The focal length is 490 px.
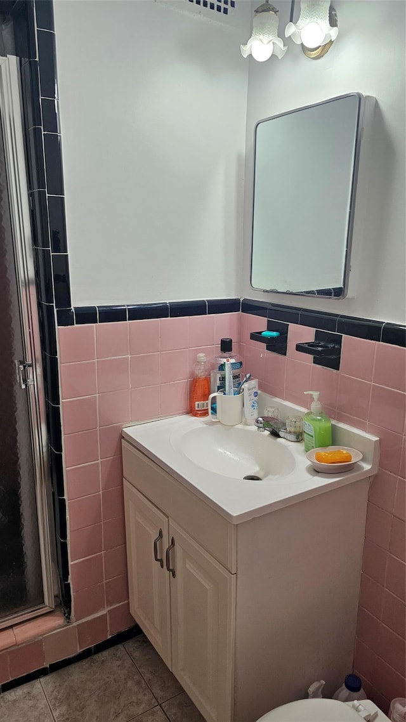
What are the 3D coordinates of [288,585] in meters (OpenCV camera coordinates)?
(0.21, 0.56, 1.22)

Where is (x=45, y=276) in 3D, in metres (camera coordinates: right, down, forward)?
(-0.44, -0.24, 1.37)

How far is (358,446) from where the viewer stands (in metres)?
1.31

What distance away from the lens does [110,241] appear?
1.44 m

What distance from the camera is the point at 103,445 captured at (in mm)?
1553

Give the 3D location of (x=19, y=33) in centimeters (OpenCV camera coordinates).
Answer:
(-48, -86, 128)

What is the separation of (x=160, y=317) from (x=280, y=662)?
40.3 inches

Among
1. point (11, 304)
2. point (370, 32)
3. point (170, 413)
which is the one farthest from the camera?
point (170, 413)

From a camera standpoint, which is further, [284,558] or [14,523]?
[14,523]

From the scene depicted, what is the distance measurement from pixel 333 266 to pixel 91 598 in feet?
4.35

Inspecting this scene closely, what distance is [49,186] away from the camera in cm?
132

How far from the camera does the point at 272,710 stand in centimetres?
110

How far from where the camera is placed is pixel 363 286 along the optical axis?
4.19ft

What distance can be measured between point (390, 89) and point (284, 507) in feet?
3.36

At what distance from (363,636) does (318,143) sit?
1.40m

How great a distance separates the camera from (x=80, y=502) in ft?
5.10

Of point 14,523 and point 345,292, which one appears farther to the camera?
point 14,523

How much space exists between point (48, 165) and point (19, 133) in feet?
0.40

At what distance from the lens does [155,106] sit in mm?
1441

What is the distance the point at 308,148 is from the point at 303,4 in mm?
333

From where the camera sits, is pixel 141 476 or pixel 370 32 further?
pixel 141 476

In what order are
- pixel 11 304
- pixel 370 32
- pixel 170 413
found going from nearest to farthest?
pixel 370 32 < pixel 11 304 < pixel 170 413

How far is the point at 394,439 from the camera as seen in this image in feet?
4.05
